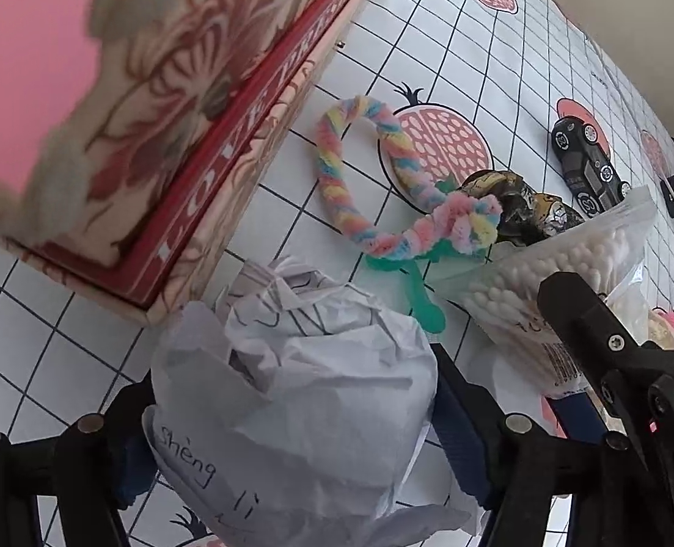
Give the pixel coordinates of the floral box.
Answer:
(71, 33)

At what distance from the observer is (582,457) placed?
7.0cm

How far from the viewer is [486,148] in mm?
185

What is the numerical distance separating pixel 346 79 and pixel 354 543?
18.2 cm

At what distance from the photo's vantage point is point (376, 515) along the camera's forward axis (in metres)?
0.073

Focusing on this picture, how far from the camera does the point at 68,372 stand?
104mm

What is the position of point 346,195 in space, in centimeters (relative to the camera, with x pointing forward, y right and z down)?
(13.9, 0.4, -2.9)

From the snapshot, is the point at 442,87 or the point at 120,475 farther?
the point at 442,87

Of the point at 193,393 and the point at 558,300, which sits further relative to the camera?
the point at 558,300

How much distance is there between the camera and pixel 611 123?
0.843 ft

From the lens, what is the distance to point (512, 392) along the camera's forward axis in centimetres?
14.0

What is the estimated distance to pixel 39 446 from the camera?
0.061m

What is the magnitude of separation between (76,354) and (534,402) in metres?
0.184

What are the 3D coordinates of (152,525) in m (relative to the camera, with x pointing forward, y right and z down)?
(0.103, -0.065, 0.095)

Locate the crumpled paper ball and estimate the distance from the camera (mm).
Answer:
(297, 418), 73 mm

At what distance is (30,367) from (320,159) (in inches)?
5.40

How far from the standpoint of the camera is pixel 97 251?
0.107 ft

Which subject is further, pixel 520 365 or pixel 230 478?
pixel 520 365

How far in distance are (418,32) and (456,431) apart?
211mm
